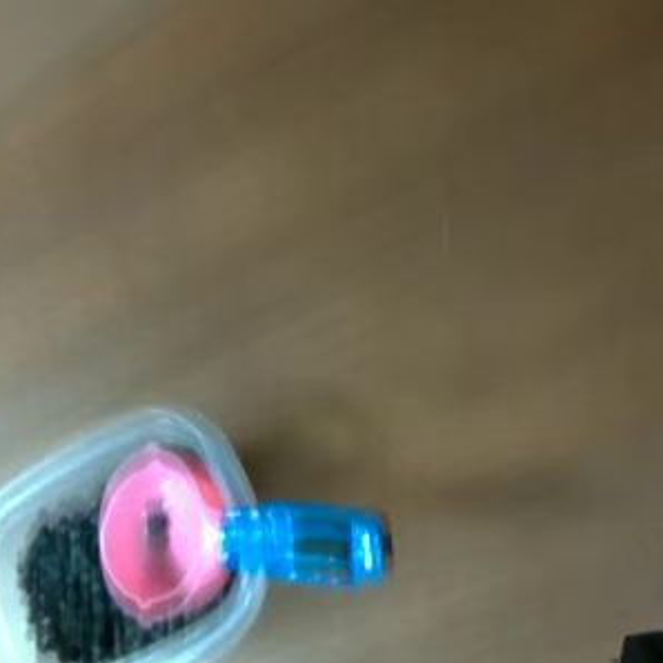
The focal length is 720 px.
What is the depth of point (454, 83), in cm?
40.3
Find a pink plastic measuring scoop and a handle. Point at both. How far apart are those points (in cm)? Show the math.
Pink plastic measuring scoop: at (163, 508), depth ≈ 36.0 cm
Handle: at (317, 543), depth ≈ 30.9 cm
Difference in the image plane ≈ 7.5 cm
Depth difference = 36.0 − 30.9 = 5.1 cm
Distance = √(difference in the image plane² + depth difference²) = √(7.5² + 5.1²) = 9.1 cm
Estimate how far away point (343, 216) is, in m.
0.413
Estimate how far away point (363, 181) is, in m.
0.412
